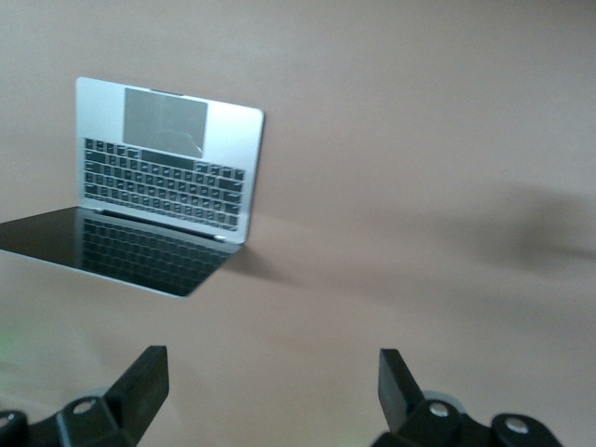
<question>Checking: how far is the laptop at pixel (168,186) from my camera right now?</question>
<answer>Its depth is about 0.578 metres.</answer>
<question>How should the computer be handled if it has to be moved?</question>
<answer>Grip it gently by its solid edges and avoid pressing on the screen or straining the hinge.</answer>
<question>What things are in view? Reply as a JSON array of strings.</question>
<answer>["open silver laptop with black keys", "beige surface", "two black gripper fingers"]</answer>
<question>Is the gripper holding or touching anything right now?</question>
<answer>No, its two black fingers are apart and not holding or touching anything.</answer>
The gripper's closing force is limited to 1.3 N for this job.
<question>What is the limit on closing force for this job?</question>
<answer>1.3 N</answer>
